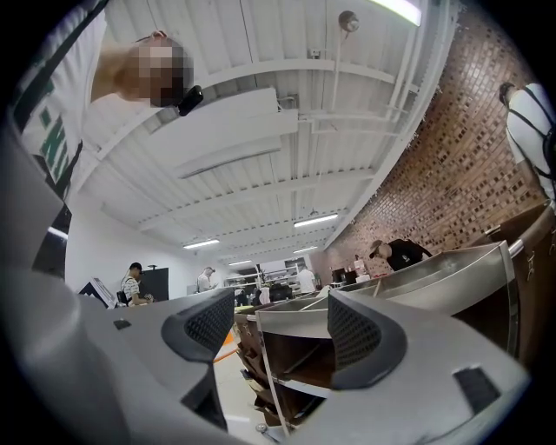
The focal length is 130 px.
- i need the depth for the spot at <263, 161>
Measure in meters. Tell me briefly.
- The distance between the lens and the spot at <263, 161> is 1.93m.
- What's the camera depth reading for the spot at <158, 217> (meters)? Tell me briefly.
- The range from the camera to the spot at <158, 217> is 2.41m.
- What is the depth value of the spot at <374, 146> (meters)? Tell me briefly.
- The spot at <374, 146> appears at a camera distance of 1.90m.
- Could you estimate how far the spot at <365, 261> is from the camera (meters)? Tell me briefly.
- From where the picture was taken, the spot at <365, 261> is about 3.28m away.
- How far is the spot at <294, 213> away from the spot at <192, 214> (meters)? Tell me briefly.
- As the crow flies, the spot at <294, 213> to the spot at <192, 214> is 2.52m.
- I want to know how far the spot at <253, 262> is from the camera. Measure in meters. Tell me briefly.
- The camera is separated from the spot at <253, 262> by 4.41m.
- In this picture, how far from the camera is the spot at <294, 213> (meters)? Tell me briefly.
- Measured from the camera, the spot at <294, 213> is 3.64m away.
